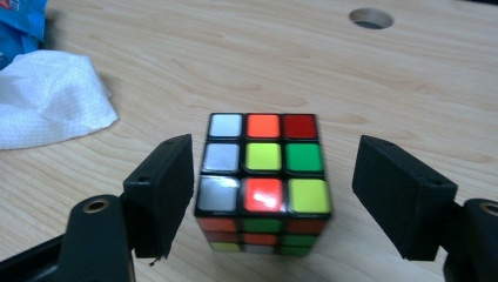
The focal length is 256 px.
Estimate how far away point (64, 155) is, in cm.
18.9
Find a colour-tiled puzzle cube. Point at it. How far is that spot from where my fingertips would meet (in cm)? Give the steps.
Where the fingertips would meet: at (268, 155), depth ≈ 11.2 cm
Colour-tiled puzzle cube: at (264, 159), depth ≈ 9.3 cm
Ahead = object depth − fingertip depth = 9.3 − 11.2 = -1.9 cm
Right of the fingertips ≈ -0.3 cm
Down from the fingertips ≈ 0.0 cm
Distance = √(ahead² + right² + down²) = √((-1.9)² + (-0.3)² + 0.0²) = 1.9 cm
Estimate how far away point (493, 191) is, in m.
0.16
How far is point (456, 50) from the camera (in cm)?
25.2
